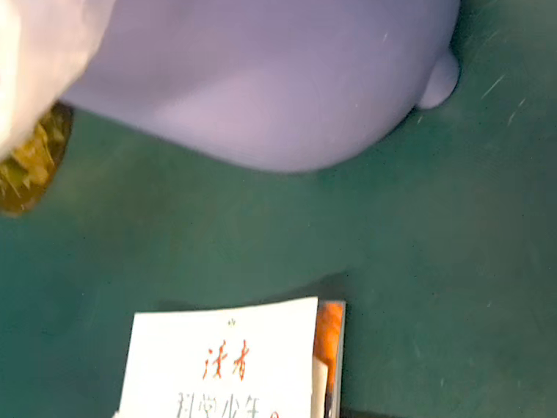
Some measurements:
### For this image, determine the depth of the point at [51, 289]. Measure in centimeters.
55.9 cm

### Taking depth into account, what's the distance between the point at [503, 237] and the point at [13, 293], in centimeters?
54.9 cm

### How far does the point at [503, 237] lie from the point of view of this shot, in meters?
0.231 m

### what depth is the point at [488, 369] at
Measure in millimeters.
219 mm

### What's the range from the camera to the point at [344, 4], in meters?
0.213 m

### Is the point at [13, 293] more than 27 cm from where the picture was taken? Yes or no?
Yes

